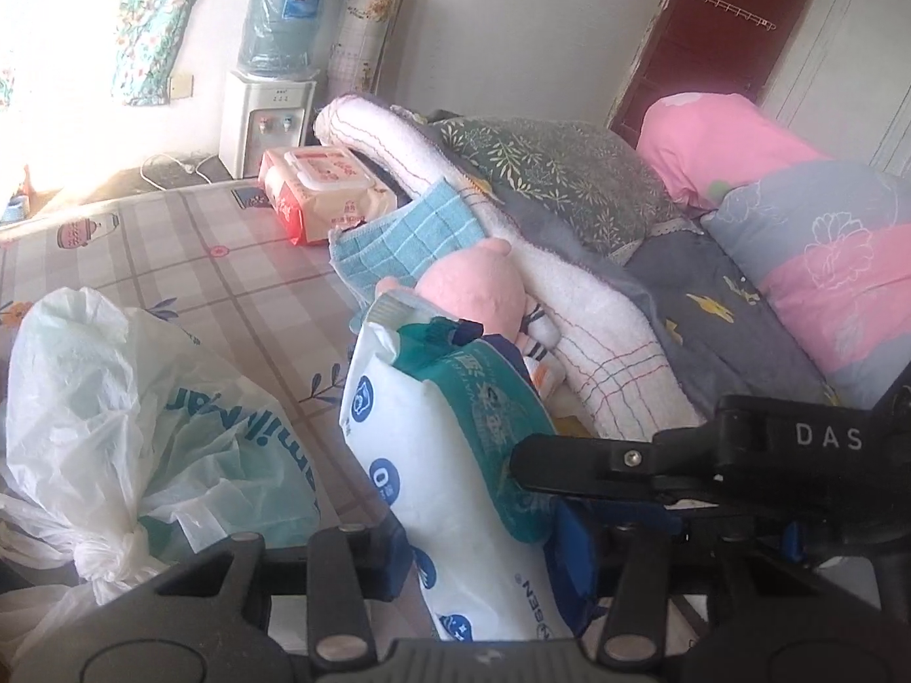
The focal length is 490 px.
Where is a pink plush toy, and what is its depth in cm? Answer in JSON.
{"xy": [477, 286], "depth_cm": 34.9}
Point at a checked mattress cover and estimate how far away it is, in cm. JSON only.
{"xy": [247, 273], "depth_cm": 40.2}
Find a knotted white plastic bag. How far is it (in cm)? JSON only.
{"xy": [123, 417], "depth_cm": 15.4}
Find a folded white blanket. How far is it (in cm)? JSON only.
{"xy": [588, 312], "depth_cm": 40.6}
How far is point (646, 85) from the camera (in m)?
2.371
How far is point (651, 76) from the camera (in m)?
2.319
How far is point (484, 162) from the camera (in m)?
0.523
